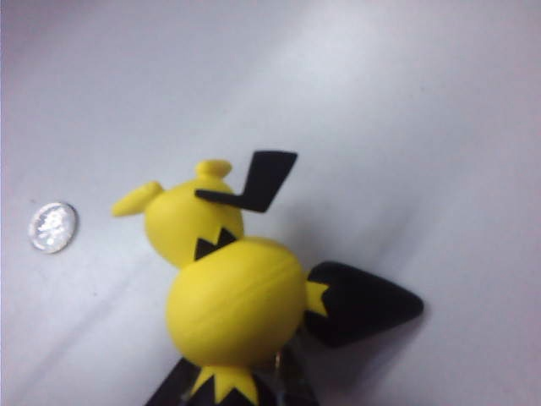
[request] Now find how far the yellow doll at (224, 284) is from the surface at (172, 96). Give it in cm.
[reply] About 8.8 cm.
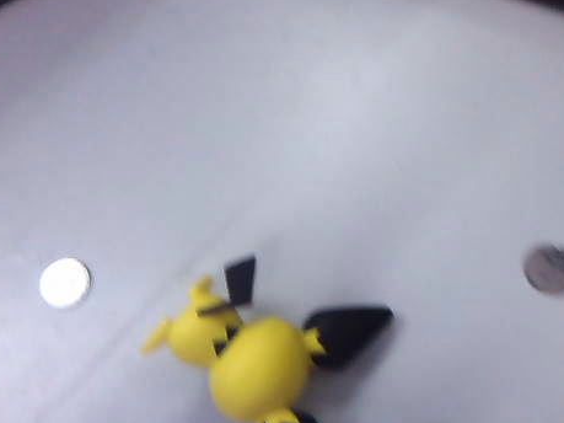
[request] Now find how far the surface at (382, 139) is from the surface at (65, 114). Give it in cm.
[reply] About 13.5 cm.
